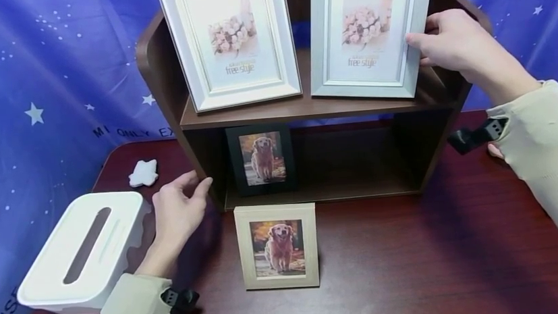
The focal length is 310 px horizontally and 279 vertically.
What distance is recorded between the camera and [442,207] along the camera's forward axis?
576mm

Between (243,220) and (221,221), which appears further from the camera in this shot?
(221,221)

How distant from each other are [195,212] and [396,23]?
400 mm

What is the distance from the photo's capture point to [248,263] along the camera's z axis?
1.668 ft

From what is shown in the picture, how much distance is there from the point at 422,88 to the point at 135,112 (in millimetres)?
586

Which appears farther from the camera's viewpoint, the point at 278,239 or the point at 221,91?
the point at 278,239

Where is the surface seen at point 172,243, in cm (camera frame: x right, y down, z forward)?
(-14.3, 12.8, 46.0)

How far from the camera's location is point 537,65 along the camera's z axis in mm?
608

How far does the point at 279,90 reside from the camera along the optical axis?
435mm

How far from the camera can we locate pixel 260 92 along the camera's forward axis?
43.5 cm

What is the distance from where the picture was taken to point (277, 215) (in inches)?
18.68

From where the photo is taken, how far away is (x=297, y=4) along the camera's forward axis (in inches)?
18.44

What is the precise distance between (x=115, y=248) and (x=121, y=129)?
352 mm

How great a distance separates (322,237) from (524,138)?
38.6 centimetres

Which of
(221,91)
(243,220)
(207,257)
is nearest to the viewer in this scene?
(221,91)

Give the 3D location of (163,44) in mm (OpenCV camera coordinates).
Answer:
(-140, -152, 385)

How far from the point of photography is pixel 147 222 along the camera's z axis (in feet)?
1.90

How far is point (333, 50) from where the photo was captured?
407 mm

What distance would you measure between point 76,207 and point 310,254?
0.40 meters

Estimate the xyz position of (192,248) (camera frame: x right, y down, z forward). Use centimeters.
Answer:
(-15.1, 17.7, 59.4)

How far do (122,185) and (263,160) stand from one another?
0.31m

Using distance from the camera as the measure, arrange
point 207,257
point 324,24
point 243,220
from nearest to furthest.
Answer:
point 324,24
point 243,220
point 207,257
